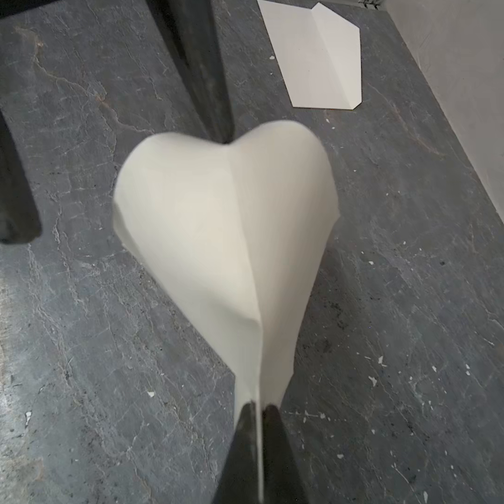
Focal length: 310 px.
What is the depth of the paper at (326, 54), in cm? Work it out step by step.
True size: about 13.9 cm
Edge pixels: (275, 54), (360, 54)
Size in pixels = 360 - 275 = 85 px
Distance = focal length * true size / size in pixels = 310 * 13.9 / 85 = 50.7 cm
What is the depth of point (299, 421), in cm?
30.8
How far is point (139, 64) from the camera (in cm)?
40.7
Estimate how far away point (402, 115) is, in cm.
55.0
